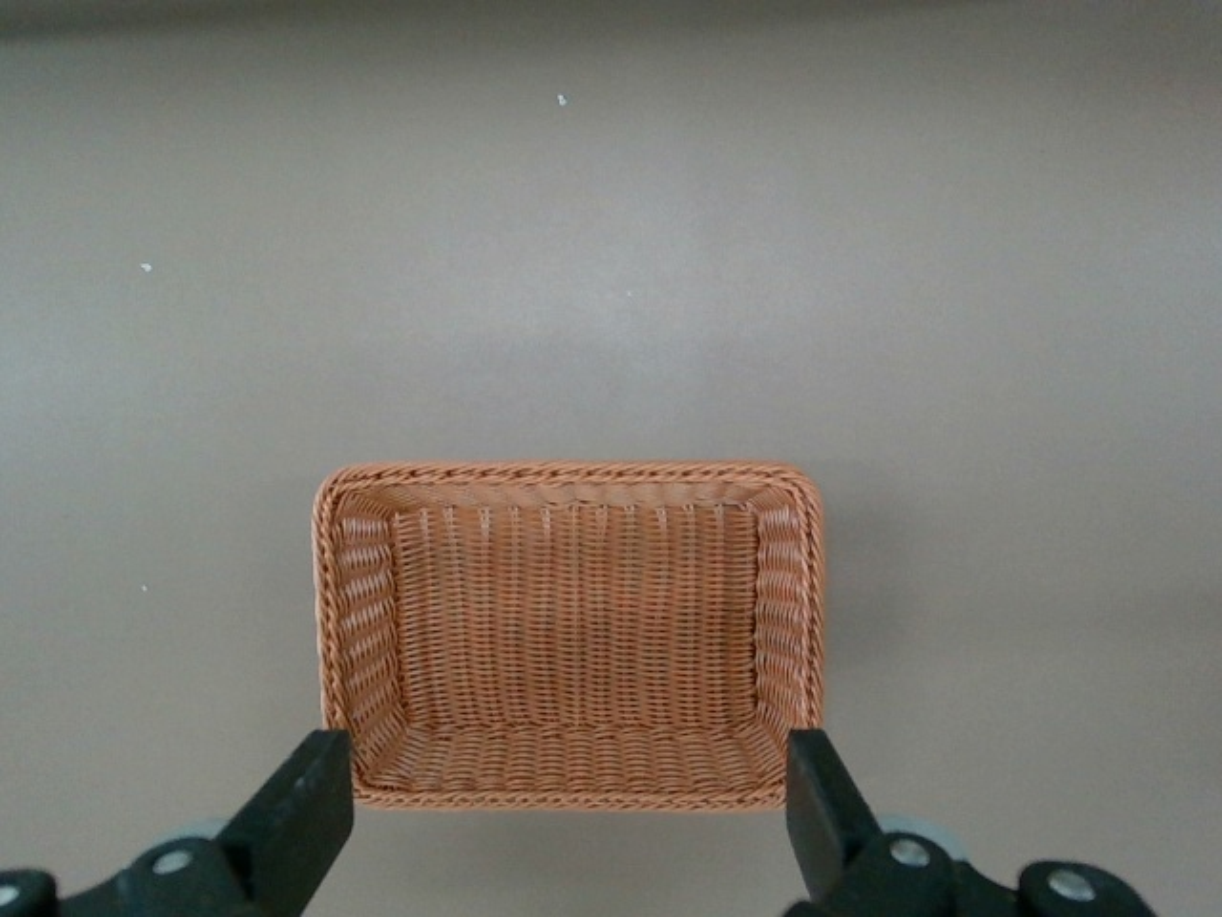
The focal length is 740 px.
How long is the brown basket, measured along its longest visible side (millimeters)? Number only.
341

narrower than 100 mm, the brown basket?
No.

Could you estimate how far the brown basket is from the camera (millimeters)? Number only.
559

